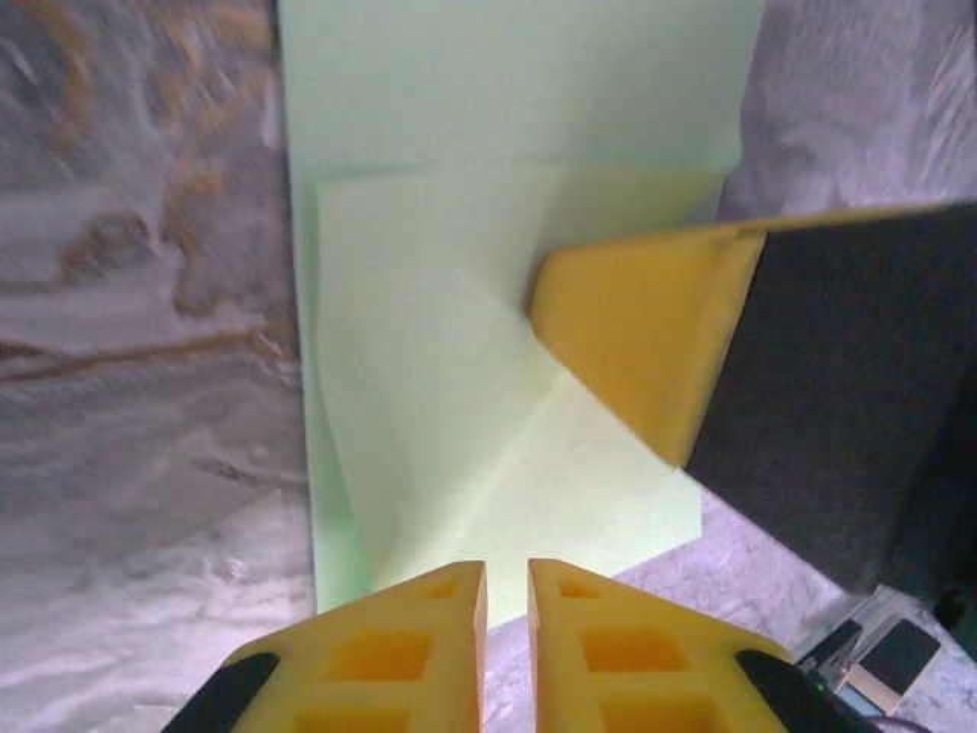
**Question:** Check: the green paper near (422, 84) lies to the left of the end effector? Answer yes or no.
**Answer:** Yes

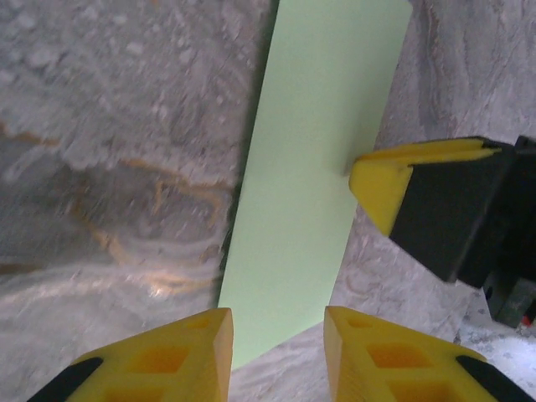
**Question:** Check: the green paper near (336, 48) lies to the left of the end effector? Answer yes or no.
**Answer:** No

